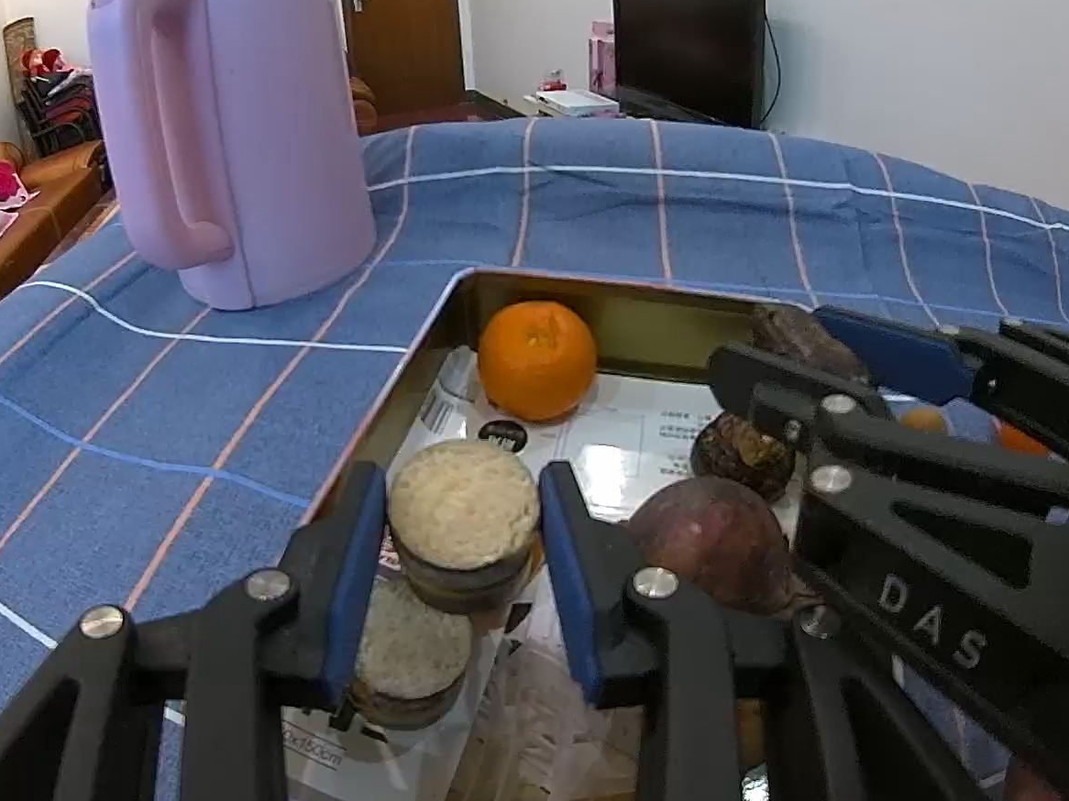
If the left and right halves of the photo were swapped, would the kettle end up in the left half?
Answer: No.
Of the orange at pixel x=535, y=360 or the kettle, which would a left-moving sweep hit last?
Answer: The kettle.
